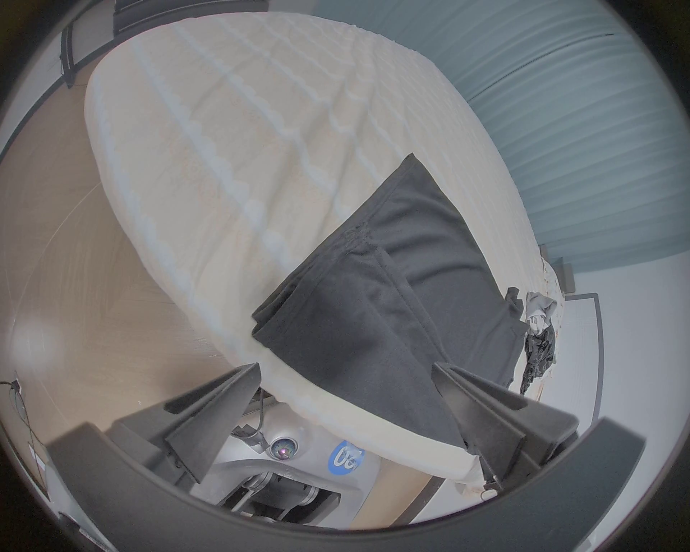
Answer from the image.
[INFO] more distant: pixel <230, 241> or pixel <333, 114>: Pixel <333, 114>
[INFO] pixel <261, 122> depth estimate: 5.7 inches
[INFO] pixel <333, 114> / pixel <230, 241> distance: 8.0 inches
[INFO] pixel <273, 152> z distance from camera: 5.8 inches
[INFO] pixel <443, 125> camera depth: 14.5 inches
[INFO] pixel <281, 330> distance to camera: 5.4 inches
[INFO] pixel <284, 145> depth (from camera): 6.0 inches
